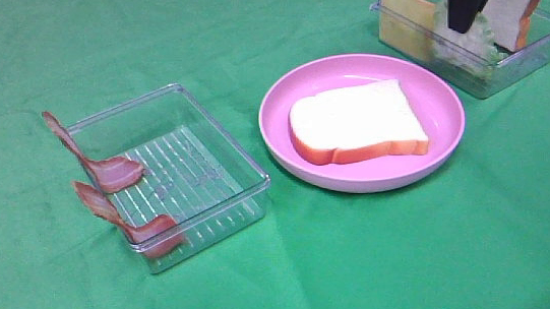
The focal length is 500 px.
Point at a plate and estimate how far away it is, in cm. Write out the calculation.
Location: (436, 105)
Endpoints: (259, 123), (464, 123)
Size in the image = 464 - 259 = 205 px
Actual size ~ 20.7 cm
Depth = focal length * actual size / size in the image = 500 * 20.7 / 205 = 50.5 cm
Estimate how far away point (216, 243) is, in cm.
46.0
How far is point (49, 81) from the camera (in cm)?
65.2
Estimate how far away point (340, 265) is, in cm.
43.6
